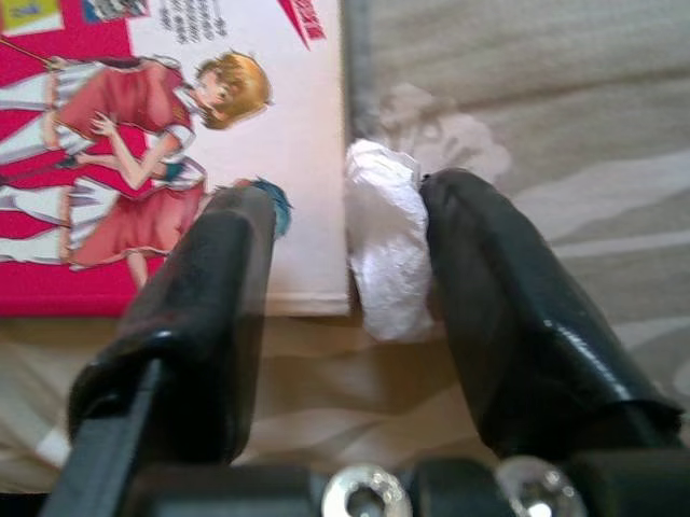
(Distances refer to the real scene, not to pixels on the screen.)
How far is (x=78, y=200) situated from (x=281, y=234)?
0.067m

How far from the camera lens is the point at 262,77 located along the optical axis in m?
0.121

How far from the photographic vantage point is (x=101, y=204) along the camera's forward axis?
13.1 cm

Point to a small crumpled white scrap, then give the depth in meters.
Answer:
[387,251], 0.107 meters

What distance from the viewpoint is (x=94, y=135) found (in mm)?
132

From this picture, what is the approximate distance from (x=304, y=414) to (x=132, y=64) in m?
0.120

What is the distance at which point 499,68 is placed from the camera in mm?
114

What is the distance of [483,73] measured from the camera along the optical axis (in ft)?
0.376

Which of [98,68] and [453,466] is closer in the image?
[453,466]

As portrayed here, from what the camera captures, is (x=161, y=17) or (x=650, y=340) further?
(x=161, y=17)

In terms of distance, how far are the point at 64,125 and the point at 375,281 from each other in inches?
4.32

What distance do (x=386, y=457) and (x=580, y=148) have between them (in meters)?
0.106

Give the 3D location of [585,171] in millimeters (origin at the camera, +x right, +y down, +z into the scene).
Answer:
(61, -21, 109)

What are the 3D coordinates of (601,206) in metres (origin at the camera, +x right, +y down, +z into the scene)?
(0.065, -0.012, 0.108)

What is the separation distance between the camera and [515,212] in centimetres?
9.0

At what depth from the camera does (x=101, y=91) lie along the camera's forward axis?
0.132 meters

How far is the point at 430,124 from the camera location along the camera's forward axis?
0.381 ft

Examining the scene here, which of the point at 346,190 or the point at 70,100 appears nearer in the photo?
the point at 346,190
